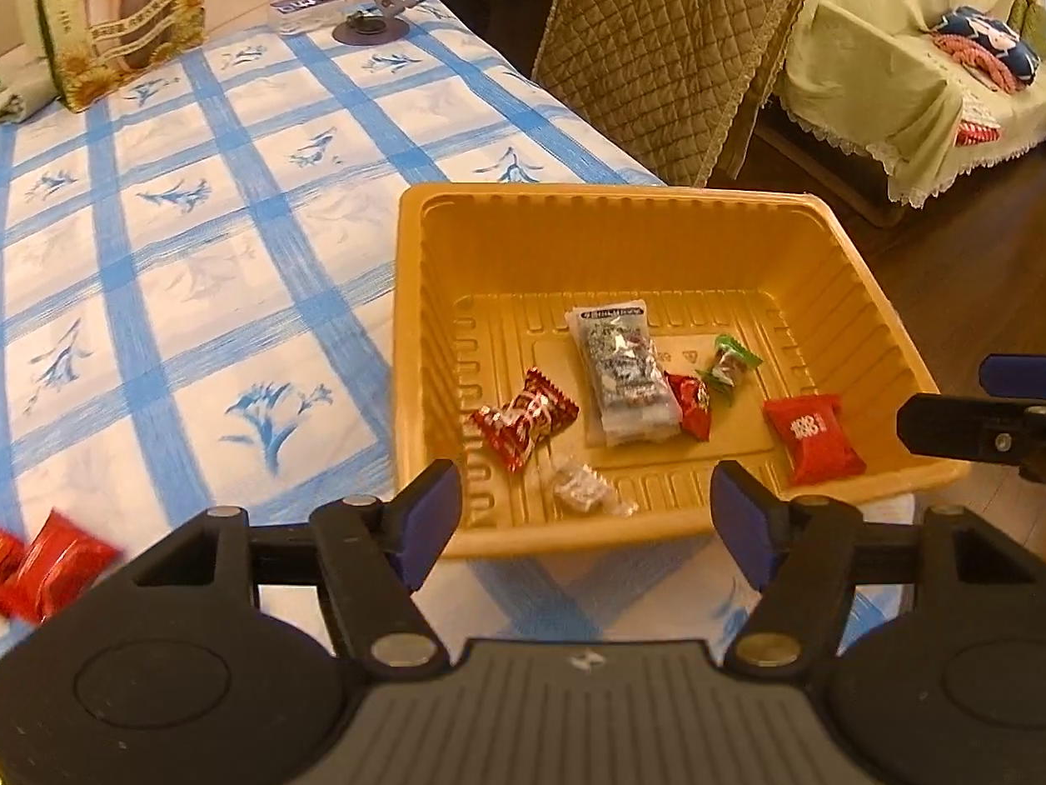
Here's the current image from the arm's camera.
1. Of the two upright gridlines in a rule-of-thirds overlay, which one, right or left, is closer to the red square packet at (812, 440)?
right
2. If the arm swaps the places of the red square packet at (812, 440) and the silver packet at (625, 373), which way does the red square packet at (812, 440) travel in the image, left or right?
left
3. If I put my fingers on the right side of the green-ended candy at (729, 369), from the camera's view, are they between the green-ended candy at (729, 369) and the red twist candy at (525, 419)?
no
